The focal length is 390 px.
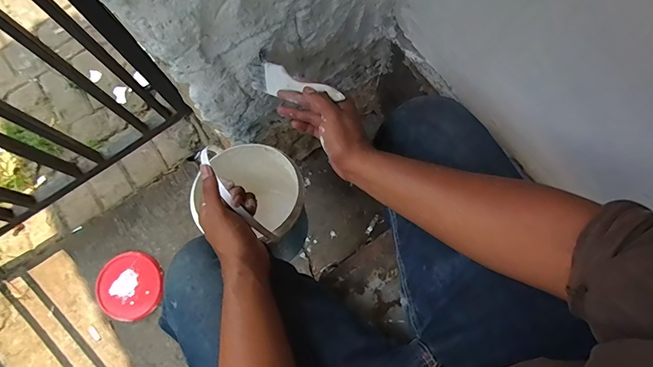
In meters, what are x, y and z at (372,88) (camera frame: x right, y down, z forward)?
(0.120, -0.246, 1.015)

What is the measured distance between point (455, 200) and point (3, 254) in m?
1.280

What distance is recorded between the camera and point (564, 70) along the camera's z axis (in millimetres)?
502

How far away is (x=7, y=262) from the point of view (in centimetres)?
111.5

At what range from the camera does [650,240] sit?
0.290m

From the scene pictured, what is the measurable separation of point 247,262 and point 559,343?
1.120 ft

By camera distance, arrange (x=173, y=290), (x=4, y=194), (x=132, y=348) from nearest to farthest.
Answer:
(x=173, y=290) → (x=4, y=194) → (x=132, y=348)

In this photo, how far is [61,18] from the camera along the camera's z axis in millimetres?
671

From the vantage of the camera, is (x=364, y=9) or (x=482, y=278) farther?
(x=364, y=9)

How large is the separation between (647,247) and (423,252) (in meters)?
0.233

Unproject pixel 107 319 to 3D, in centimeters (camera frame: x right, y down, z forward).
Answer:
(-60.2, 37.3, 108.3)

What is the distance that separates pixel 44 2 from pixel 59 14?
1.14 inches

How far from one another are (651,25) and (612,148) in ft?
0.559

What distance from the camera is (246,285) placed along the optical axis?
1.443 ft

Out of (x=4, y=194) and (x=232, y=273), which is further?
(x=4, y=194)

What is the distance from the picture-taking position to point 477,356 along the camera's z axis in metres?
0.423

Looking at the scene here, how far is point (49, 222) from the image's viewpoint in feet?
3.774

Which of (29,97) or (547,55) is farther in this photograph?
(29,97)

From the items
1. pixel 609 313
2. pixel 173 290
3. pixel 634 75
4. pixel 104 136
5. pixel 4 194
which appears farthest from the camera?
pixel 104 136

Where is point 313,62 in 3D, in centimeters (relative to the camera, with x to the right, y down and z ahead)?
(-2.4, -23.3, 75.6)

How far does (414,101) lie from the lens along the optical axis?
55.8 centimetres

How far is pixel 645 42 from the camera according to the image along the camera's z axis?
0.386m

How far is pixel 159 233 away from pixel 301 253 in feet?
1.362
